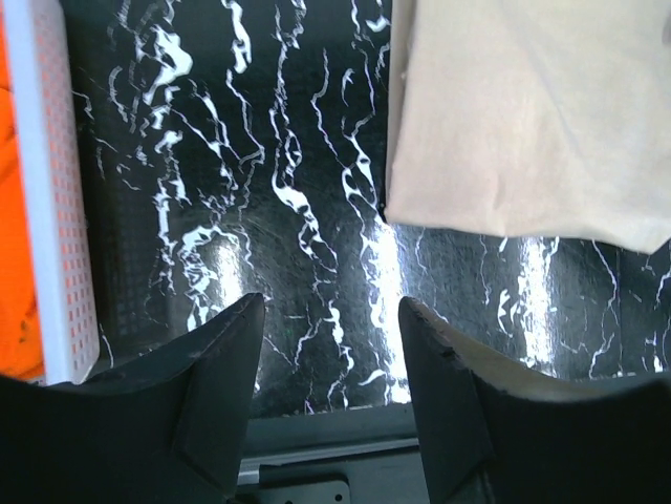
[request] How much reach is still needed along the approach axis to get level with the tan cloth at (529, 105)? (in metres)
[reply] approx. 0.203 metres
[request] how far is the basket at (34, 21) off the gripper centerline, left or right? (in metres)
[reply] left 0.156 metres
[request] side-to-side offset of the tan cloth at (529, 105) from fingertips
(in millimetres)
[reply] right 146 millimetres
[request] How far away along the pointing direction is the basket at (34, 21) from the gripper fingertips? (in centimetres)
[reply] approx. 14.5 centimetres
